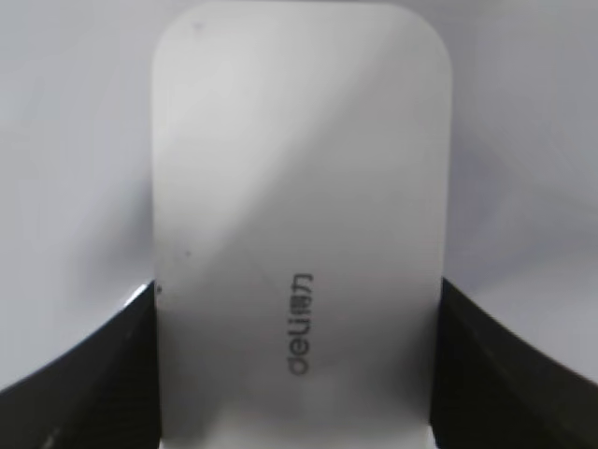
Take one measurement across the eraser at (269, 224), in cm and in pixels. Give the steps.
True size: about 6.1 cm
Opposite edges: (153, 224), (445, 224)
Size in pixels = 445 - 153 = 292 px
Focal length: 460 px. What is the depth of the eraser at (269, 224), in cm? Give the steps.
Depth = focal length * true size / size in pixels = 460 * 6.1 / 292 = 9.6 cm
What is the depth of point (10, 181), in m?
0.130
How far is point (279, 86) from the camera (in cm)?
9.3
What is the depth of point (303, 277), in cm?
9.5
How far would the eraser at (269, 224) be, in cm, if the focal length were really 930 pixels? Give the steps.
Depth = focal length * true size / size in pixels = 930 * 6.1 / 292 = 19.4 cm
